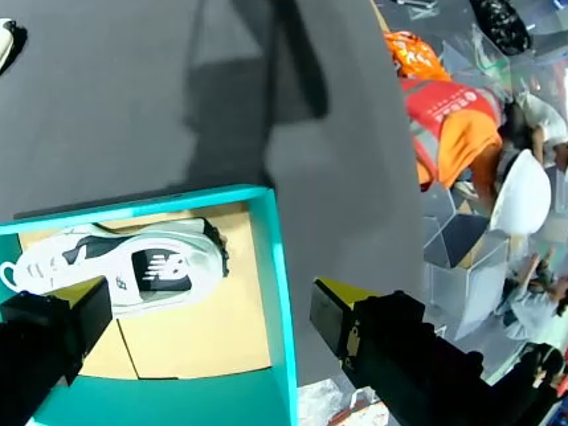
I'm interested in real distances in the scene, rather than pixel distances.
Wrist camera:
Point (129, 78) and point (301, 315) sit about 42.2cm from each other.
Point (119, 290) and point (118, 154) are 18.3cm apart.
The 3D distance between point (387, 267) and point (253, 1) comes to 46.3cm.
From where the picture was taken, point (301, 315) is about 40.5cm away.
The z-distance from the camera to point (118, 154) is 31.5cm.
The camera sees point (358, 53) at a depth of 38.2cm.
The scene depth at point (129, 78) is 30.5cm.
